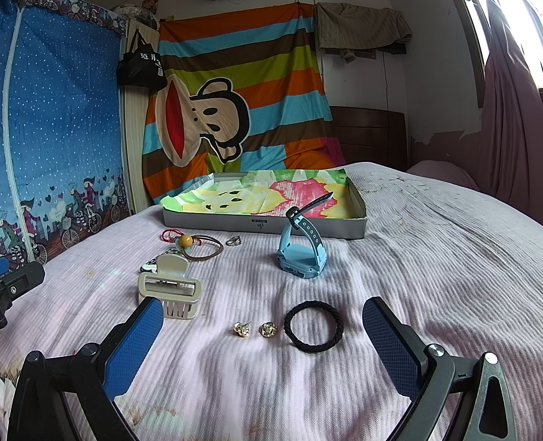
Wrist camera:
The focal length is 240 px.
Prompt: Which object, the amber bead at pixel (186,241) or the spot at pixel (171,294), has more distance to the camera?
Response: The amber bead at pixel (186,241).

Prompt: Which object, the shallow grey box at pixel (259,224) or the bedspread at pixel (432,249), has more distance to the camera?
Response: The shallow grey box.

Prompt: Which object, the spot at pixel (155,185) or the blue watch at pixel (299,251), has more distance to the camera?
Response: The spot at pixel (155,185).

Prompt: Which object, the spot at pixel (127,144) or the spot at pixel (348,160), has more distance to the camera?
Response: The spot at pixel (348,160).

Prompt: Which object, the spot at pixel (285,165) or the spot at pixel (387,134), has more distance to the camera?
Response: The spot at pixel (387,134).

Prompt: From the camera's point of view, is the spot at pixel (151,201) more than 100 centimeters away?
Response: Yep.

